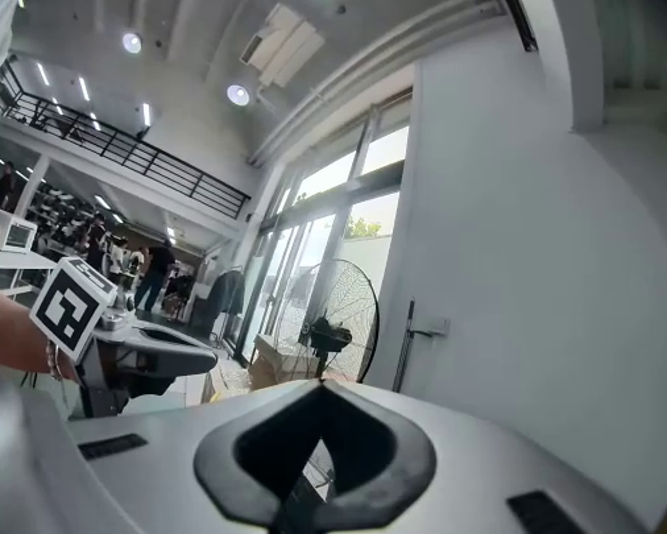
In this image, the spot at 320,162 is behind the spot at 331,328 by roughly 2.84 metres.
In this image, the spot at 227,280 is behind the spot at 404,315 by roughly 2.36 metres.
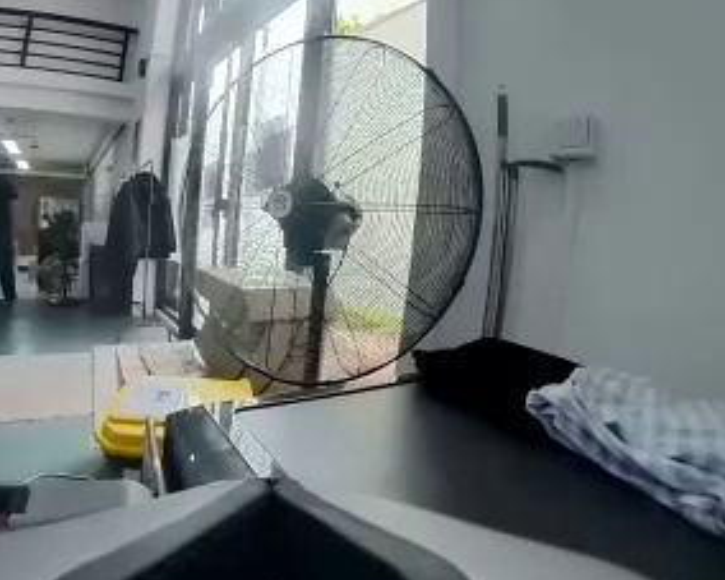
In this image, the spot at 241,29 is behind the spot at 539,70 by roughly 1.74 metres.
